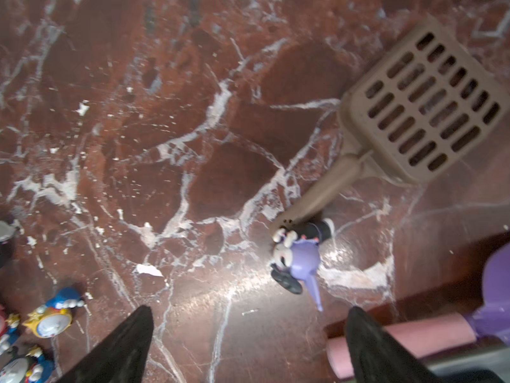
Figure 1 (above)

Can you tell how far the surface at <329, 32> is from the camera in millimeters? 177mm
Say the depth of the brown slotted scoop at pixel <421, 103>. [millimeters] 157mm
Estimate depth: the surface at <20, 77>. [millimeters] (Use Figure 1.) 203mm
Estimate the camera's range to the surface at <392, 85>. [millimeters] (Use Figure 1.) 156mm
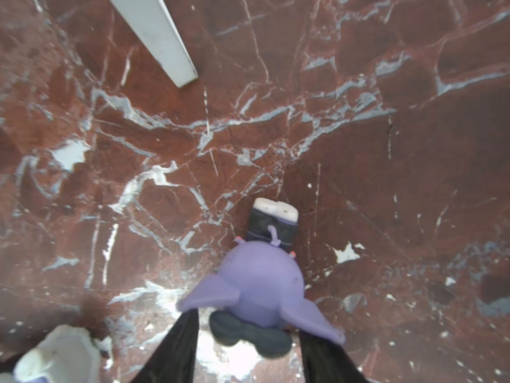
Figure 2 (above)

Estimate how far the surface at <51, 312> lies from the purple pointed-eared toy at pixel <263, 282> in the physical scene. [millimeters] 128mm
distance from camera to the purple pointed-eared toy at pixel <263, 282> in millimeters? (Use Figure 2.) 77mm
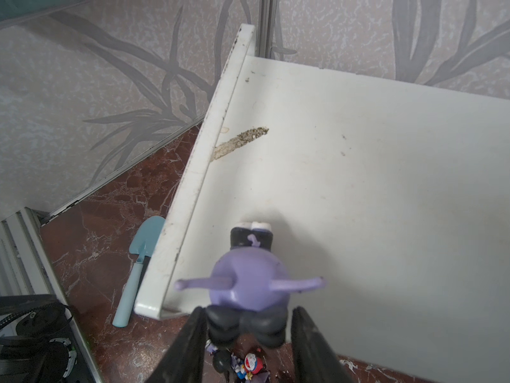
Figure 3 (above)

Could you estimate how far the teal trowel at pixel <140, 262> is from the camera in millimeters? 416mm
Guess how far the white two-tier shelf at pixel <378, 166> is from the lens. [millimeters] 153mm
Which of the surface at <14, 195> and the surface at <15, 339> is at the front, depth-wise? The surface at <15, 339>
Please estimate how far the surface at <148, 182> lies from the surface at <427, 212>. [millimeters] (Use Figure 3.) 522mm
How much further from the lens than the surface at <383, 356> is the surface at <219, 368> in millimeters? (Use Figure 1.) 139mm
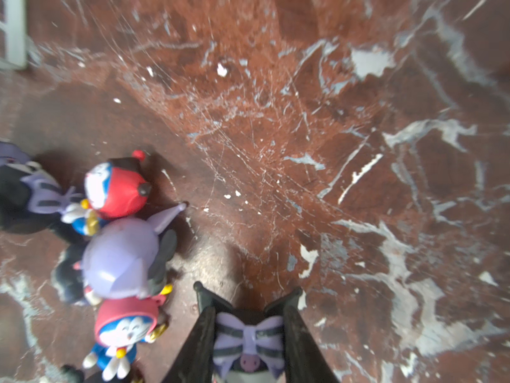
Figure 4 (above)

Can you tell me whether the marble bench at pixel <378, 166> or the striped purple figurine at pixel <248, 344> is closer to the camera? The striped purple figurine
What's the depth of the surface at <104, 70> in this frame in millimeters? 125mm
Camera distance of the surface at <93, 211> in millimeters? 100mm
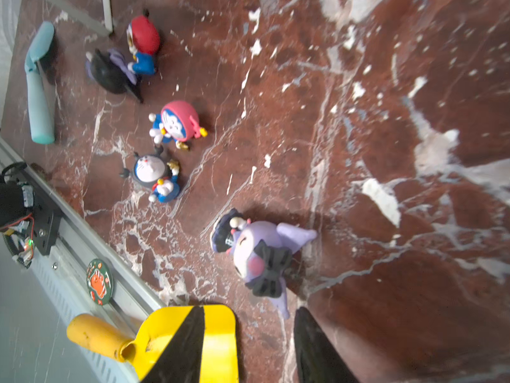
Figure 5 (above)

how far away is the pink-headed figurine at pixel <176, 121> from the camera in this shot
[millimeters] 164mm
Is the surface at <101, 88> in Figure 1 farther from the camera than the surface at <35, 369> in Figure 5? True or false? False
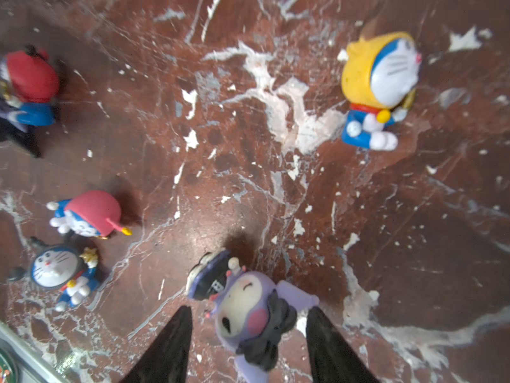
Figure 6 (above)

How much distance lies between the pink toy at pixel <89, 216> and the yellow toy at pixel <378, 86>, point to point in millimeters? 162mm
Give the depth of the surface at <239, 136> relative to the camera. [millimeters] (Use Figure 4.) 121mm
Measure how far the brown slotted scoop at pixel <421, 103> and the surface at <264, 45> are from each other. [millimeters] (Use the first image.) 125mm
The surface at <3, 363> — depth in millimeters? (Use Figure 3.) 246mm
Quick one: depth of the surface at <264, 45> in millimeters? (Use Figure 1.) 182mm
